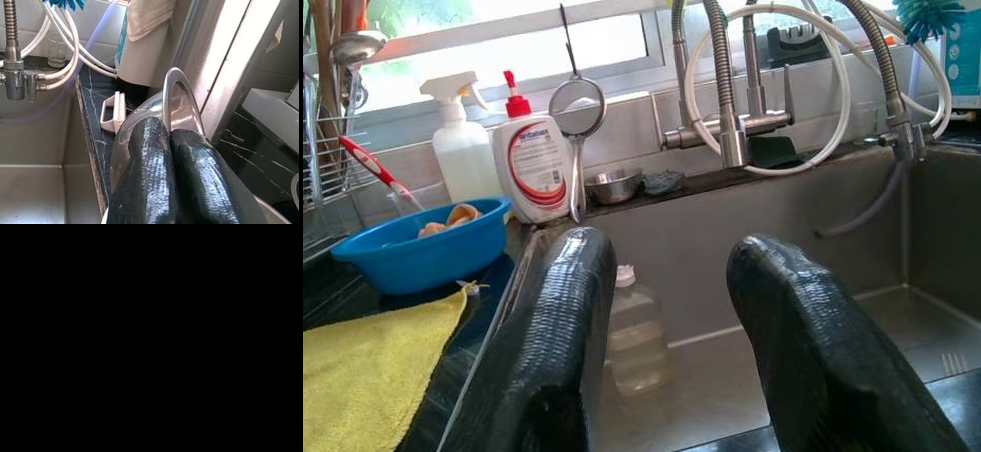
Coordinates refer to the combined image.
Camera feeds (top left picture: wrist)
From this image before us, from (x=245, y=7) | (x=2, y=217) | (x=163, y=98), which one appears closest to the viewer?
(x=163, y=98)

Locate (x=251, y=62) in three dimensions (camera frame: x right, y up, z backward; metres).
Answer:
(0.125, 0.061, -0.325)

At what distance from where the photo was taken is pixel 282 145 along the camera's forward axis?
450mm

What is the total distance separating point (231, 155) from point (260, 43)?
0.157m

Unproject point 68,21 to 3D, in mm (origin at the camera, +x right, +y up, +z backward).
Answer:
(-109, 123, -340)

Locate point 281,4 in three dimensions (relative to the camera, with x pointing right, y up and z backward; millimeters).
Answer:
(144, 118, -292)

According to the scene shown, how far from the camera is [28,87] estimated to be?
0.329 meters

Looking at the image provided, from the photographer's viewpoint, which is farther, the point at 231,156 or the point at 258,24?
the point at 231,156

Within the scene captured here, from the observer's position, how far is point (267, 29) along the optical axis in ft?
1.002

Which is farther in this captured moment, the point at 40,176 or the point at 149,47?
the point at 40,176

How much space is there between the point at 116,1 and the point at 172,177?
454 millimetres

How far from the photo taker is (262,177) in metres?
0.347

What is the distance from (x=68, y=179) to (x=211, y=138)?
27.9 cm

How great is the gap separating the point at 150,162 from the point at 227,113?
0.311 meters

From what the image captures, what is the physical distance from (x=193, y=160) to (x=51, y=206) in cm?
47.2

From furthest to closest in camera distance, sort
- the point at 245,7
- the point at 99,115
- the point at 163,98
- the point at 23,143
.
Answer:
the point at 23,143
the point at 99,115
the point at 245,7
the point at 163,98

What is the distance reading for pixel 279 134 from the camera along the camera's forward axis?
0.504 m

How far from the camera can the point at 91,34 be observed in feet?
1.562

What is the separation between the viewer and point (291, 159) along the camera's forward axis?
413mm

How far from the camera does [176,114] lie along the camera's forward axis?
16.9 centimetres

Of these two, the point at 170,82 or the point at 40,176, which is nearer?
the point at 170,82

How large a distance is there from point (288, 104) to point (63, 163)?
0.476 meters

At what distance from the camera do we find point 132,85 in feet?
1.473
